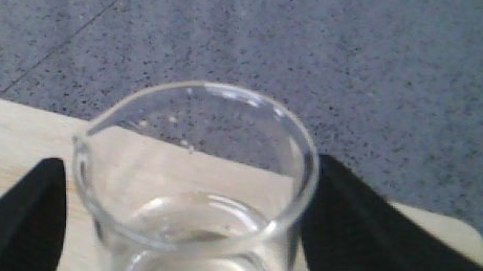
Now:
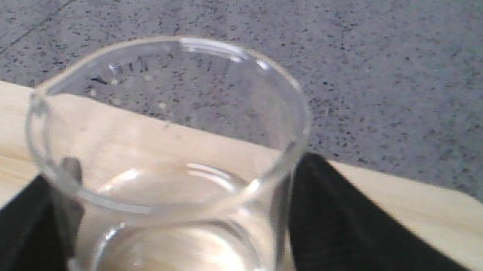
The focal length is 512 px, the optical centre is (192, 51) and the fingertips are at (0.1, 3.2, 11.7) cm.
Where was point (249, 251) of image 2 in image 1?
out of view
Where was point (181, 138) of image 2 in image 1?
[202, 167]
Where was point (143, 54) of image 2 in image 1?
[170, 97]
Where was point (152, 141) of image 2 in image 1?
[176, 169]
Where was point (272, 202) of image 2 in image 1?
[286, 236]
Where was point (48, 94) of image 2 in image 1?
[88, 136]
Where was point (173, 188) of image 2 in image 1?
[195, 216]
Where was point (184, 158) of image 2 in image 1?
[205, 187]
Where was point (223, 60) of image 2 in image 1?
[242, 103]
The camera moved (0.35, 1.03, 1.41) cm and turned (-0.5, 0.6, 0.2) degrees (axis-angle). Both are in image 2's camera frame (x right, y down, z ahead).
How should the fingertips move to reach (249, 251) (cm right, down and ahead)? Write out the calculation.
Same point in image 1: out of view, so can't triangulate
Depth ≈ 12.1 cm
Right of the camera = (x - centre x) · depth / focal length = (249 - 192) · 12.1 / 512 = 1.3 cm
Down from the camera = (y - centre y) · depth / focal length = (251 - 51) · 12.1 / 512 = 4.7 cm
From the fingertips = (right, down, depth) - fingertips = (1.3, 4.7, 12.1) - (0.1, 3.2, 11.7) = (1.2, 1.5, 0.4) cm
Between the fingers? maybe
